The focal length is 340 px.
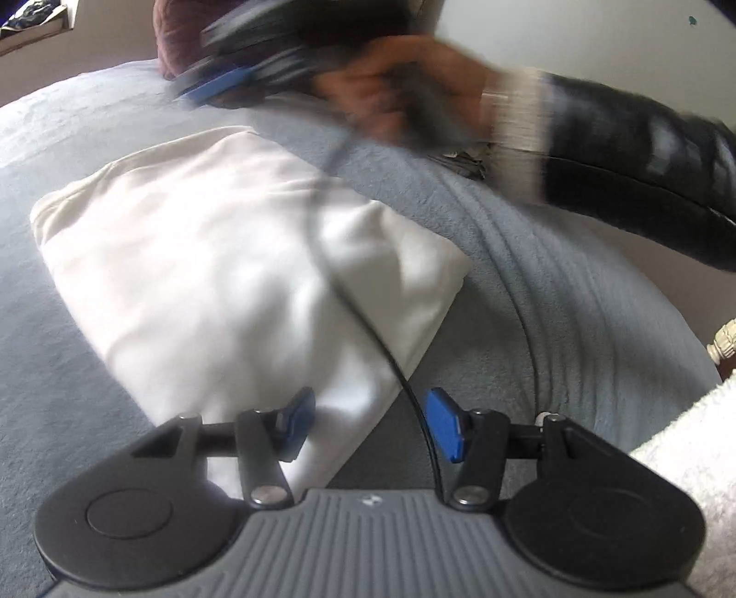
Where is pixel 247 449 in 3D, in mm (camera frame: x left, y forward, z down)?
(32, 75, 35)

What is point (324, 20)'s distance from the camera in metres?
0.147

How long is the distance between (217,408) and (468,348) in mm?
179

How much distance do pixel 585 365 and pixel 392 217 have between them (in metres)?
0.242

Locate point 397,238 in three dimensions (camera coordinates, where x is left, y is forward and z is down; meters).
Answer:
(-0.014, 0.237, -0.050)

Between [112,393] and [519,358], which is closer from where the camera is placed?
[112,393]

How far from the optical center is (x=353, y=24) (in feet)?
0.495

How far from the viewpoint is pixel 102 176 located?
199 mm

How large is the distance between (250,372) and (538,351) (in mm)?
241

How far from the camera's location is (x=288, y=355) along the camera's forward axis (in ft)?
0.549

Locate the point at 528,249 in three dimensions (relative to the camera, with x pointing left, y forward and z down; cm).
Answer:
(-19.3, 39.9, -7.5)

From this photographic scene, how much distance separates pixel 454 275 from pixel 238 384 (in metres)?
0.167

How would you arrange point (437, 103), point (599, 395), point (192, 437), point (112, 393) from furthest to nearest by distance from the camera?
point (599, 395), point (437, 103), point (112, 393), point (192, 437)

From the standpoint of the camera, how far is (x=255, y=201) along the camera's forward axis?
218 mm

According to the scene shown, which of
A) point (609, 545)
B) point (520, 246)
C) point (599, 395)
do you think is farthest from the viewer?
point (520, 246)

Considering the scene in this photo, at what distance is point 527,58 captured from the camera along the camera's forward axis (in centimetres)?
102.9

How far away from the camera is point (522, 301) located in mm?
316

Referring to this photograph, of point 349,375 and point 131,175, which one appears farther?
point 131,175

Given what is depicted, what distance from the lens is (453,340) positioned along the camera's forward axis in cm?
24.8

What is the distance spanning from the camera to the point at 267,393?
0.512 feet

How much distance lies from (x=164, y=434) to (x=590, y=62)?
1567 millimetres

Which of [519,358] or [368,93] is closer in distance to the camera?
[368,93]

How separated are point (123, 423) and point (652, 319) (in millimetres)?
702
